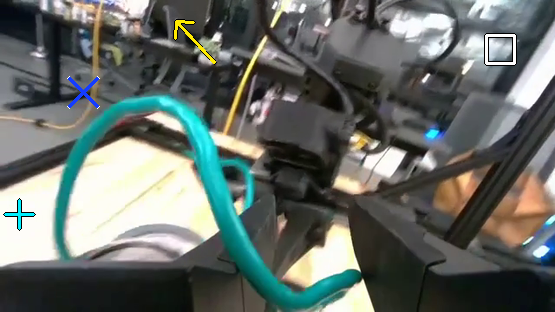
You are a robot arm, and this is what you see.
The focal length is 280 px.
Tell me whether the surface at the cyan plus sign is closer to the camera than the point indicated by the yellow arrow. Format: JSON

{"result": true}

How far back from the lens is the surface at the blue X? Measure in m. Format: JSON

{"result_m": 2.77}

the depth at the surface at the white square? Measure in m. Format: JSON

{"result_m": 2.94}

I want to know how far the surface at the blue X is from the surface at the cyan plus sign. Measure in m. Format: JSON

{"result_m": 3.00}

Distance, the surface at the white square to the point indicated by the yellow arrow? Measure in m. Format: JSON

{"result_m": 3.29}

